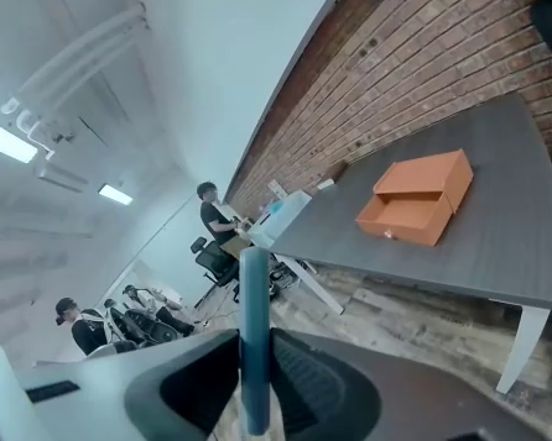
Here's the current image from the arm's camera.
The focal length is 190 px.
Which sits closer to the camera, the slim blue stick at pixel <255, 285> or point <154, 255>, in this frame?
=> slim blue stick at pixel <255, 285>
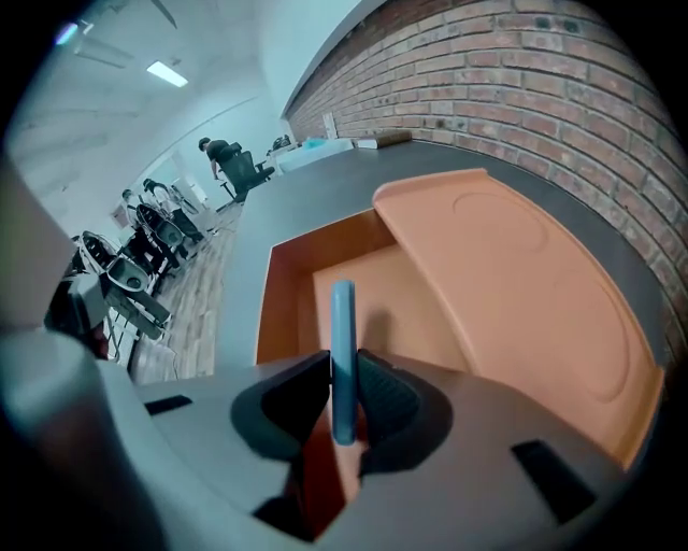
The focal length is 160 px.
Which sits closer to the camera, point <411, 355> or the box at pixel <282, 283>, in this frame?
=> point <411, 355>
